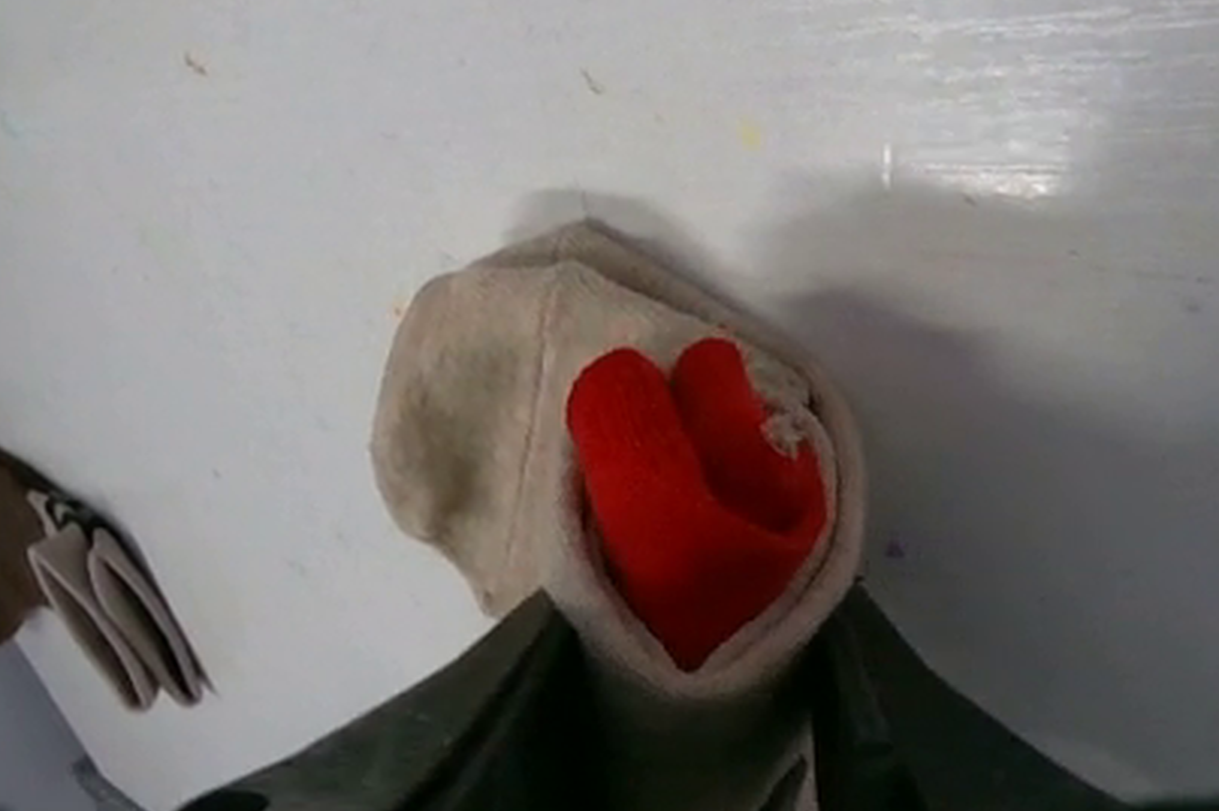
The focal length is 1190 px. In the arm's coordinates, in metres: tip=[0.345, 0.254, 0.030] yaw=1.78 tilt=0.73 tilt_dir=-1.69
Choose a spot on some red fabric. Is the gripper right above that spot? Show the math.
Red fabric: pixel (707, 514)
Where the gripper would land: (788, 527)
Offset right in the image ≈ 0.016 m (measured parallel to the ground, though from here the point appears left of the landing spot)
Offset up in the image ≈ 0.031 m
Image right, in the arm's axes = (cos(yaw), sin(yaw)) = (cos(1.78), sin(1.78)) = (-0.208, 0.978)
Image up, in the arm's axes = (-sin(yaw), cos(yaw)) = (-0.978, -0.208)
Move = offset right * image right + offset up * image up = 0.016 * (-0.208, 0.978) + 0.031 * (-0.978, -0.208) = (-0.034, 0.009) m
Goal = tip + move = (0.345, 0.254) + (-0.034, 0.009) = (0.311, 0.263) m
Length of the move = sqrt((-0.034)^2 + 0.009^2) = 0.035 m
Lined up (within 0.02 m)? 0.035 >= 0.02, so no
